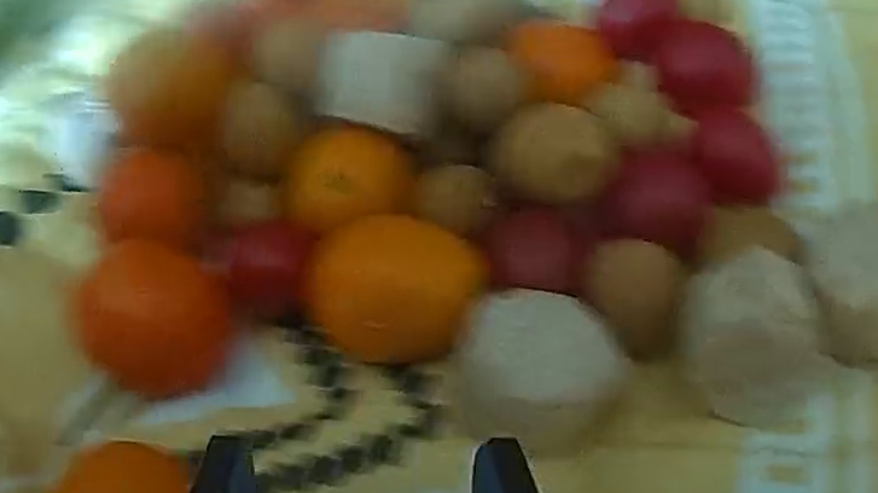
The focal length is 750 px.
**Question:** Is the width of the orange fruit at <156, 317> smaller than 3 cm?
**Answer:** no

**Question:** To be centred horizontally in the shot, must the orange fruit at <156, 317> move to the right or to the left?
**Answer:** right

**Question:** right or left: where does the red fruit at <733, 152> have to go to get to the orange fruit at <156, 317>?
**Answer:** left

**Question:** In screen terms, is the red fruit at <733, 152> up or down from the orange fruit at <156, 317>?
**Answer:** up

